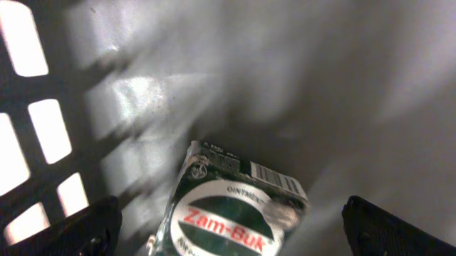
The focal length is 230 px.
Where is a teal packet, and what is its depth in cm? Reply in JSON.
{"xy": [238, 203], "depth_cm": 10.4}
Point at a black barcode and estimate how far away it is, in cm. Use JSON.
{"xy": [263, 173], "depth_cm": 12.3}
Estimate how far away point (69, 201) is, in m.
0.13
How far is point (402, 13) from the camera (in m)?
0.12
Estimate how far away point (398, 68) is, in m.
0.13
